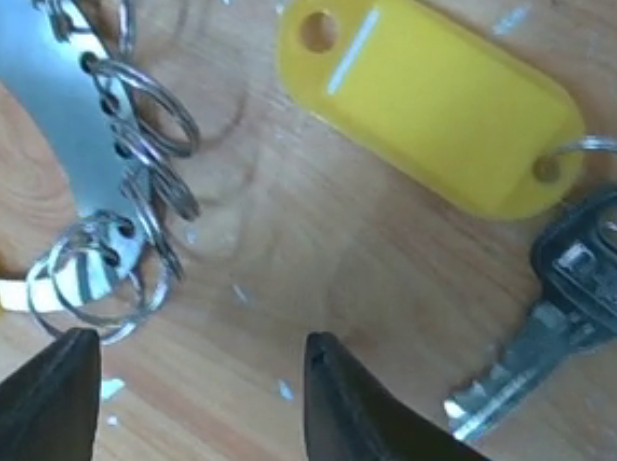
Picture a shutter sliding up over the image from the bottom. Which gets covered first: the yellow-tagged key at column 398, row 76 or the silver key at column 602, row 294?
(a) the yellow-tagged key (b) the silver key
b
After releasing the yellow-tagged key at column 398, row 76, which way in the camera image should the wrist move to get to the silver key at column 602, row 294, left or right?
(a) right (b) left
a
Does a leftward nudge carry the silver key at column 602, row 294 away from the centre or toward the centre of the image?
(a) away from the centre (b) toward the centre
b
